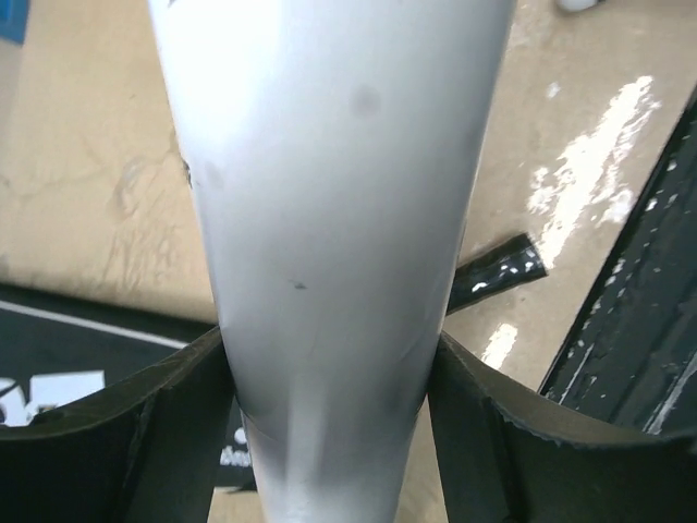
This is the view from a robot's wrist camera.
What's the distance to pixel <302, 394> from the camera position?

10.0 centimeters

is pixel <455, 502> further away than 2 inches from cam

Yep

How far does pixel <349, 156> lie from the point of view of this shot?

6.9 centimeters

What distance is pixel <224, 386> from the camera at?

12.5 centimeters

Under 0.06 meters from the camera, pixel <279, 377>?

Nope

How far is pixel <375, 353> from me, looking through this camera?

9.4 centimeters

